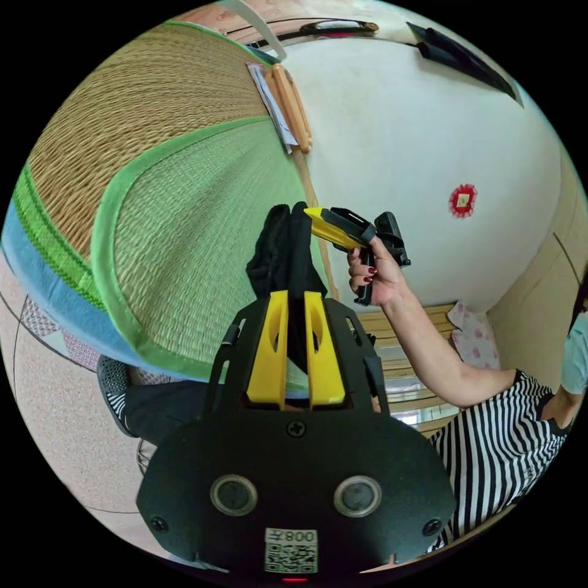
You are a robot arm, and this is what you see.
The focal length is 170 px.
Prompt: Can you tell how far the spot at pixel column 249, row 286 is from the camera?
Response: around 27.6 cm

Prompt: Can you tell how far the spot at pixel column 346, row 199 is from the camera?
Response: around 107.6 cm

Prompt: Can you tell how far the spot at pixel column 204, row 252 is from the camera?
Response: around 18.3 cm

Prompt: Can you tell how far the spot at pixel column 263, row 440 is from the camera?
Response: around 4.4 cm

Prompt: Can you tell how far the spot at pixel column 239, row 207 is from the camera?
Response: around 26.1 cm

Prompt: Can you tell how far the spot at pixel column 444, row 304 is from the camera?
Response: around 221.0 cm

